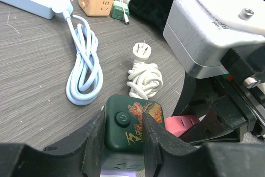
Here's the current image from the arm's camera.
[request] So is the purple power strip at pixel <105, 172> left of the fingers, or right of them?
[reply] Left
[request] What's the left-right separation from the fingertips to the dark green cube socket at pixel <132, 127>, in cm?
[reply] 0.8 centimeters right
[request] The purple power strip at pixel <105, 172> is how far from the camera, in cm?
[reply] 17.5 centimeters
